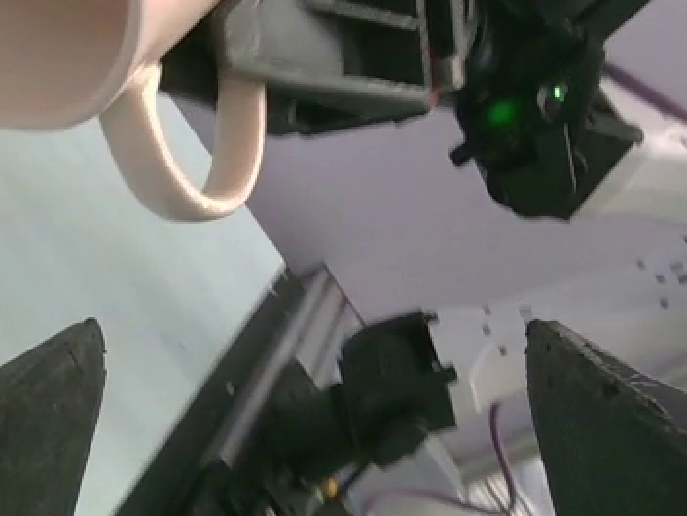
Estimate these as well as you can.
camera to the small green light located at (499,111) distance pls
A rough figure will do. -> Close to 34 cm.
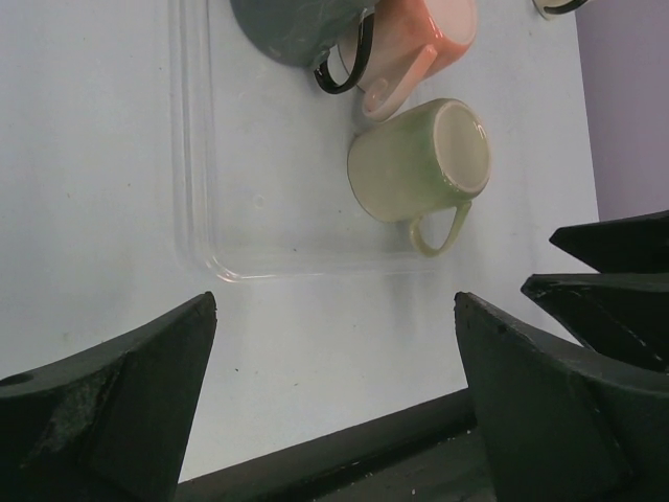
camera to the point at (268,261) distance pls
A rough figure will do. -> Close to 30 cm.
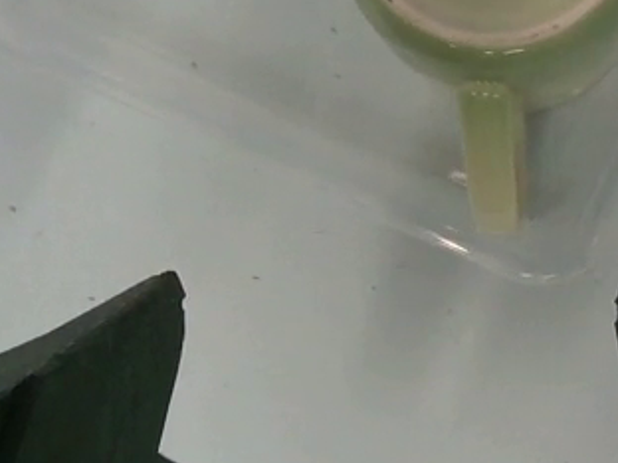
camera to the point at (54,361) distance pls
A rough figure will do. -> Close to 10 cm.
